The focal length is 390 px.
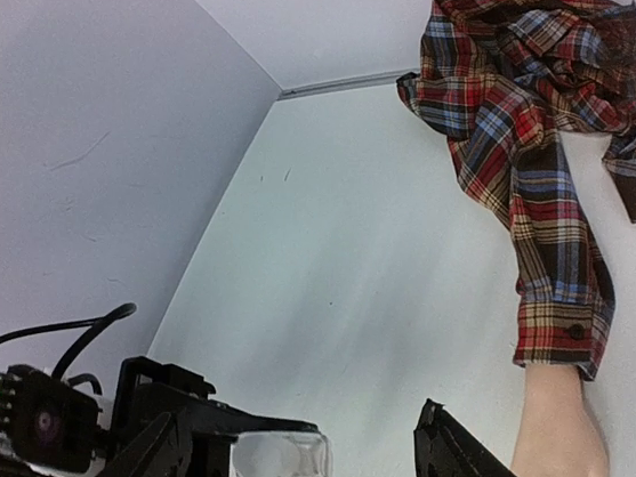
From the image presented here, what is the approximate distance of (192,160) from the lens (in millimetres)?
702

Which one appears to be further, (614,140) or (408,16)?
(408,16)

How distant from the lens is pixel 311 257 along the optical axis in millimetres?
532

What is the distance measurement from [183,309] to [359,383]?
1.210 feet

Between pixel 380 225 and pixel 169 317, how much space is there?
0.41 m

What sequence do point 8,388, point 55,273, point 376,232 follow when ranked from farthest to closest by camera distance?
point 55,273
point 376,232
point 8,388

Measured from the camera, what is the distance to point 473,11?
0.42m

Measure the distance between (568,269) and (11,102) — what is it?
0.73 metres

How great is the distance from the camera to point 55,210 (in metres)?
0.52

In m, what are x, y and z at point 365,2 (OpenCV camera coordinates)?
(0.076, -0.357, 0.522)

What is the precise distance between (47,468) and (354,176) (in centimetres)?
51.0

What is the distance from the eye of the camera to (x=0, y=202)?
0.46 m

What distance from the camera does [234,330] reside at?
55.1 centimetres

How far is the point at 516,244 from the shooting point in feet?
1.05

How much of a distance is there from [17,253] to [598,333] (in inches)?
28.78

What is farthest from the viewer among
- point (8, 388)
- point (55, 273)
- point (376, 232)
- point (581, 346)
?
point (55, 273)

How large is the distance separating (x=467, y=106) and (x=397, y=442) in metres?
0.37

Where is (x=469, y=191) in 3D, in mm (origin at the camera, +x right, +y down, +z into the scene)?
(160, -49, 393)

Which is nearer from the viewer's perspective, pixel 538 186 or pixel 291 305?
pixel 538 186

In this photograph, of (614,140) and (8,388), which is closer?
(8,388)

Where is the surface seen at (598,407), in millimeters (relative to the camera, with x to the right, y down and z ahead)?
(242, 146, 258)

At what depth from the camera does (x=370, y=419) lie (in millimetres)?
378

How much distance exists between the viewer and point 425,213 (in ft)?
1.51
